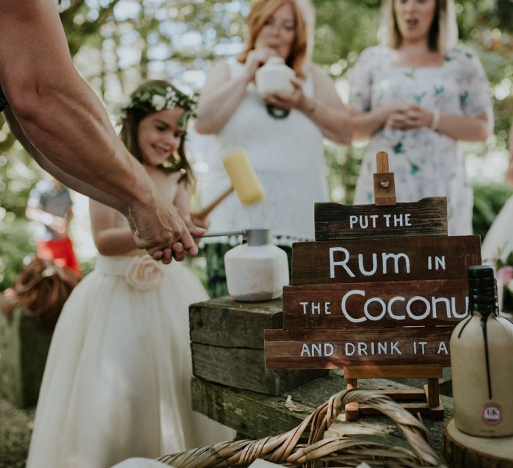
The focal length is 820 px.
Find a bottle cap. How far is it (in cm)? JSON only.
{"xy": [481, 289], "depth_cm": 117.2}
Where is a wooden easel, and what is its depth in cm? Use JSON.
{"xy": [396, 372], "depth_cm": 132.2}
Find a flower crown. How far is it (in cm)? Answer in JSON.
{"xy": [163, 101], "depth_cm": 193.7}
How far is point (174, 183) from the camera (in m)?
2.06
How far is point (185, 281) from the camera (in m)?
1.99
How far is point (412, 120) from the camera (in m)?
2.14
